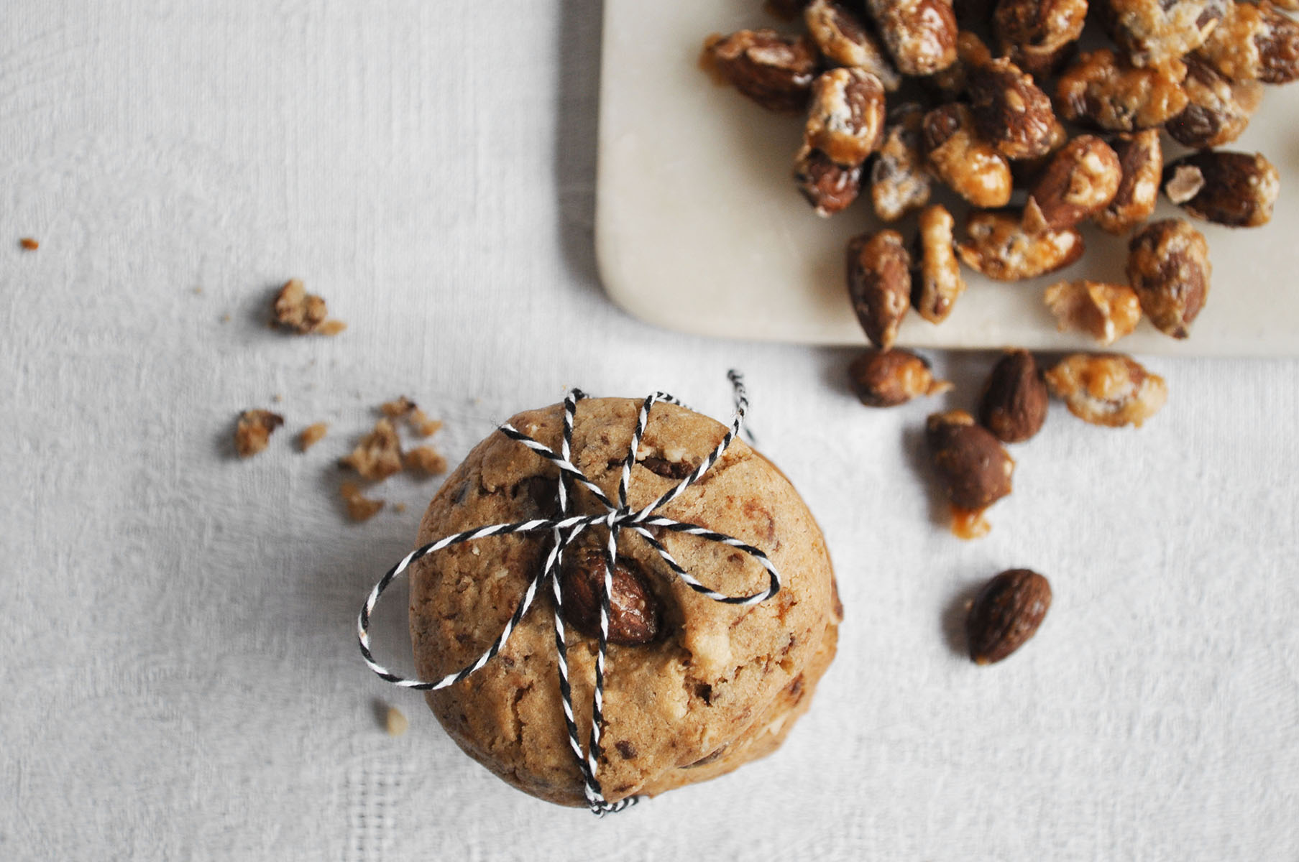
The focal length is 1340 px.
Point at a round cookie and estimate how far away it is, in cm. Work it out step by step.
Location: (653, 683)
Endpoints: (410, 613), (835, 605)
Apparent span = √((835 - 410)² + (613 - 605)²) = 425 px
Actual span ≈ 7.0 cm
Distance = focal length × actual span / apparent span = 1340 × 7.0 / 425 = 22.1 cm
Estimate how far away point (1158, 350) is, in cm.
29.4
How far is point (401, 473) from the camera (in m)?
0.291
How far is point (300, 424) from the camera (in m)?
0.294
